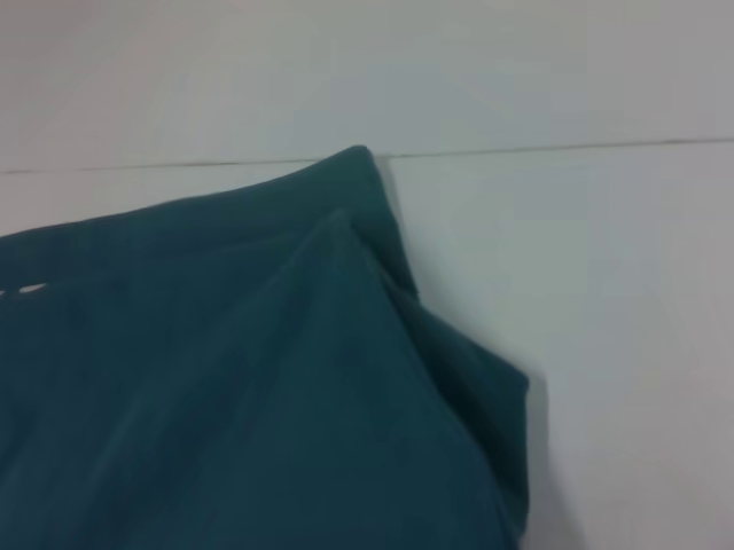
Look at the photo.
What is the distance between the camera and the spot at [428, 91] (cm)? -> 40.1
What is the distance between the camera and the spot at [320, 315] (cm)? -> 30.0
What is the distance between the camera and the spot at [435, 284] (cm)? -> 32.1
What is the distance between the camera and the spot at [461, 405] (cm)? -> 28.1
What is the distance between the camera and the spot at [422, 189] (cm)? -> 35.7
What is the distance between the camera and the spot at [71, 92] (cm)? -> 44.2
